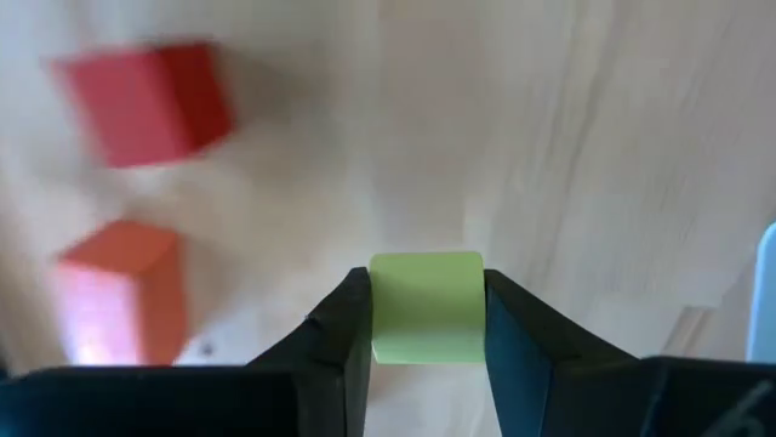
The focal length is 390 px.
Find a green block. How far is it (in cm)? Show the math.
Pixel: (427, 284)
Opposite edges: (427, 254), (429, 363)
Size in the image = √((429 − 427)² + (363 − 254)²) = 109 px
Physical size ≈ 2.8 cm
Depth = focal length × physical size ÷ size in the image = 390 × 2.8 ÷ 109 = 10.0 cm
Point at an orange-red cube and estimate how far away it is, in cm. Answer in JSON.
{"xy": [119, 271], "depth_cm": 13.1}
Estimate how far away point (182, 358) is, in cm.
18.7
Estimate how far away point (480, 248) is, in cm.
14.4
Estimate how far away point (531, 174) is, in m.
0.13
